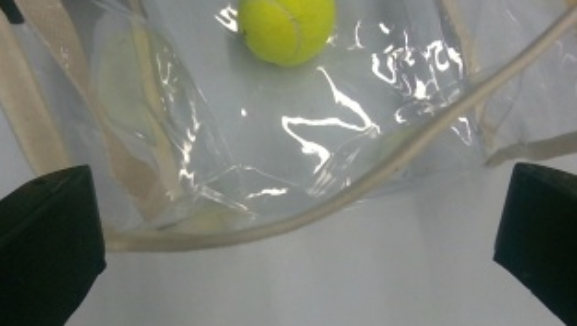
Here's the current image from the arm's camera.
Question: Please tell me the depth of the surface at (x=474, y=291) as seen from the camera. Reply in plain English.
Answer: Estimated at 0.295 meters.

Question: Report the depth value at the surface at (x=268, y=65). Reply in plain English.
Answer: Somewhere near 0.316 meters.

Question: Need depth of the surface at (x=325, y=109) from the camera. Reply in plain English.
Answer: That's 0.312 meters.

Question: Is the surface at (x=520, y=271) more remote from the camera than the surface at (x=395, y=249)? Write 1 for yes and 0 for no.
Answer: 0

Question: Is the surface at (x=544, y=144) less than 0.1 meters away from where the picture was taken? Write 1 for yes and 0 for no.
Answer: 0

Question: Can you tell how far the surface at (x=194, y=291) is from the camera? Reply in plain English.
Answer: Roughly 0.274 meters.

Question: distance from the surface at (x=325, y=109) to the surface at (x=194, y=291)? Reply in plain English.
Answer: Roughly 0.166 meters.

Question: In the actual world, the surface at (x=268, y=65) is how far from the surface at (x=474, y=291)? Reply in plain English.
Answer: It's about 0.230 meters.

